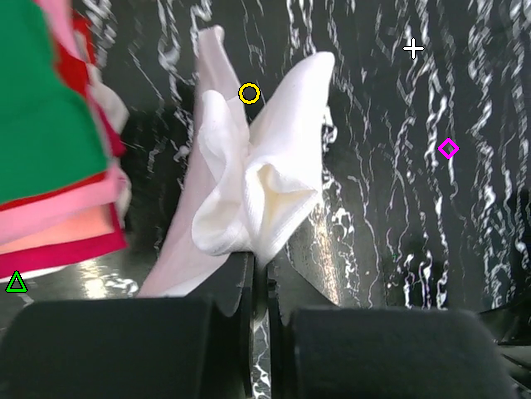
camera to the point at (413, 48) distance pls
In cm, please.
47.9
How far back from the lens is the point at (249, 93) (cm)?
38.8
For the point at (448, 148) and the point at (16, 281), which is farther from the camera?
point at (448, 148)
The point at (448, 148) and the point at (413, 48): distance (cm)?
16.8
